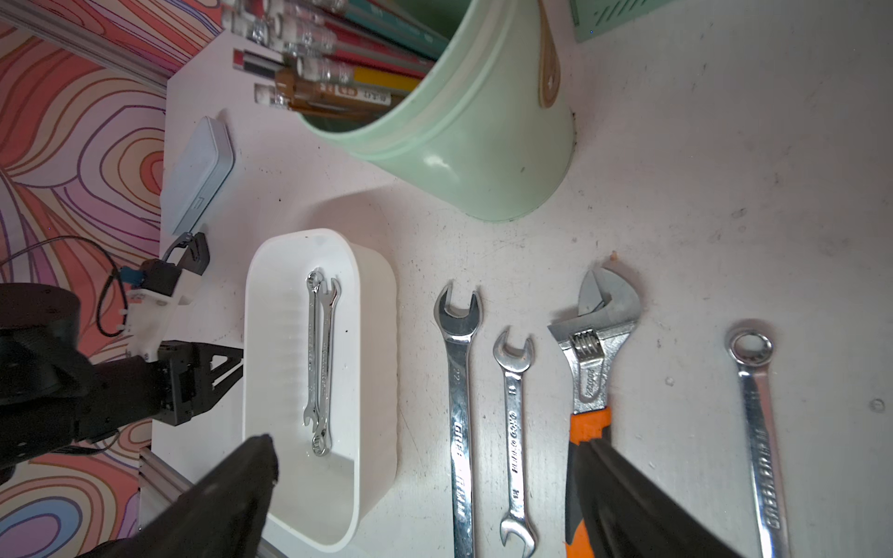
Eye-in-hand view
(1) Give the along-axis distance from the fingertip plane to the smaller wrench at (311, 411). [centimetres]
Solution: 19.1 centimetres
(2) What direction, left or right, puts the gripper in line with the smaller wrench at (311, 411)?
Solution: Left
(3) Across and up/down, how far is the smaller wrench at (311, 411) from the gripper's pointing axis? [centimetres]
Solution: 13.9 centimetres left, 19.6 centimetres down
